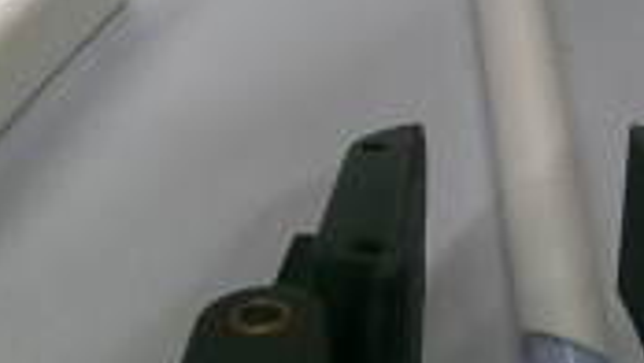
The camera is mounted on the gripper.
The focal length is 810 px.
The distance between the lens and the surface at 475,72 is 140 mm.
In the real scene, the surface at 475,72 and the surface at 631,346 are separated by 54 mm, point to point.
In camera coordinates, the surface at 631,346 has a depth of 116 mm.
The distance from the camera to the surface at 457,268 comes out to 121 mm.
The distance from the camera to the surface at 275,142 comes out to 129 mm.
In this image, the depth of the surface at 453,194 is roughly 127 mm.
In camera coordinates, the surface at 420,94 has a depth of 136 mm.
